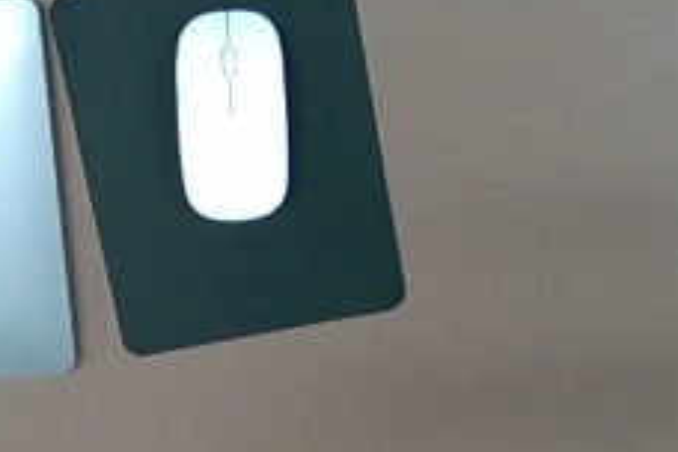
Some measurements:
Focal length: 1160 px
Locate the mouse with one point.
x=236, y=120
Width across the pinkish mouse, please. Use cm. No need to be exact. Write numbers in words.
not in frame
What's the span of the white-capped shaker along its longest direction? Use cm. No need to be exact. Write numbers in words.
no white-capped shaker visible
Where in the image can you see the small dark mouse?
no small dark mouse in this image
